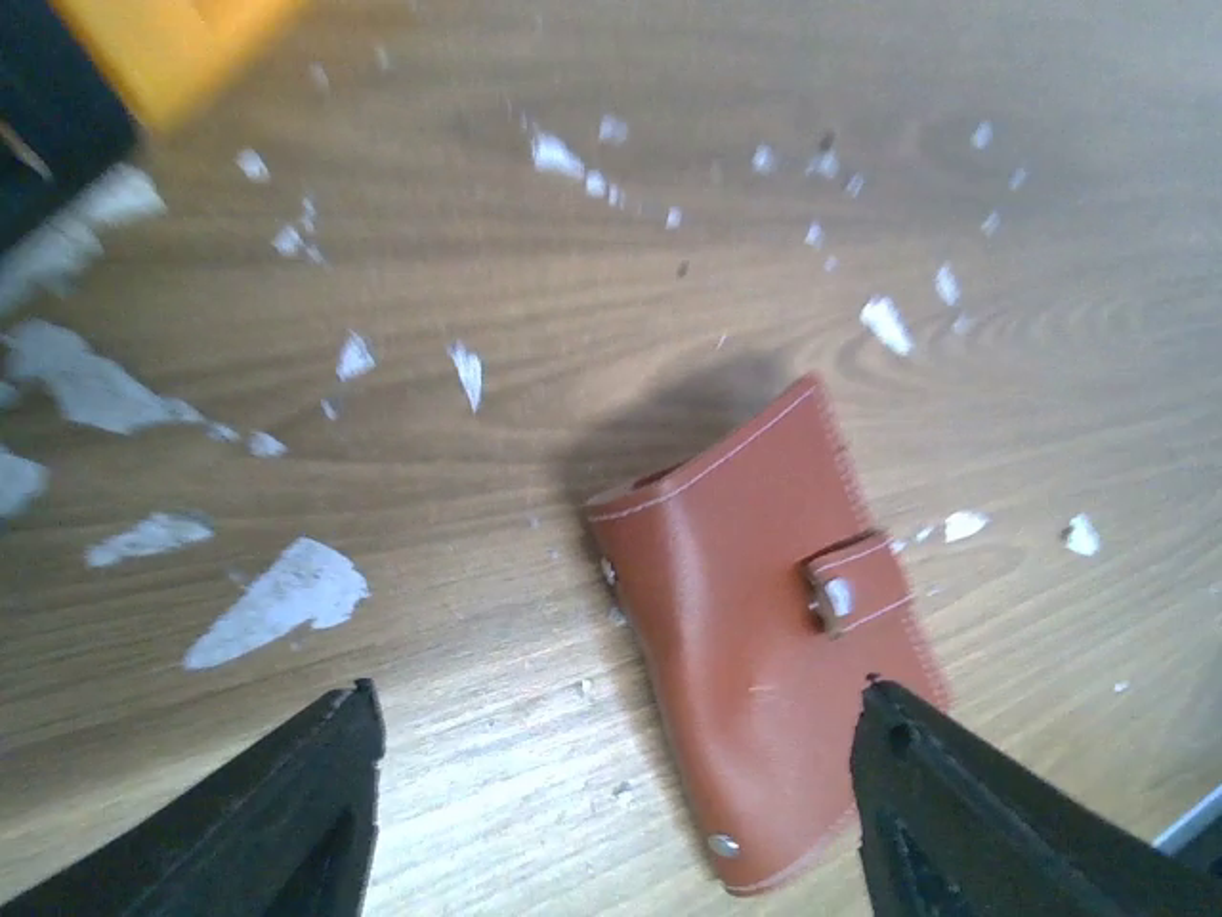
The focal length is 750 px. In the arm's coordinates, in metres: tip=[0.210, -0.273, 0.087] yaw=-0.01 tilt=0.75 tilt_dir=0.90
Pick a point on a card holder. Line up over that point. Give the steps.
Card holder: at (766, 597)
Going straight down, the gripper lands at: (441, 666)
Offset right in the picture ≈ 0.073 m
Offset up in the picture ≈ 0.013 m
Picture right, in the arm's axes = (cos(yaw), sin(yaw)) = (cos(-0.01), sin(-0.01)) = (1.000, -0.010)
Picture up, in the arm's axes = (-sin(yaw), cos(yaw)) = (0.010, 1.000)
Move = offset right × picture right + offset up × picture up = 0.073 × (1.000, -0.010) + 0.013 × (0.010, 1.000) = (0.073, 0.012) m
New position = tip + move = (0.210, -0.273) + (0.073, 0.012) = (0.283, -0.261) m
Distance to move = √(0.073² + 0.012²) = 0.074 m
Lined up to begin with (within 0.02 m)? 0.074 ≥ 0.02, so no
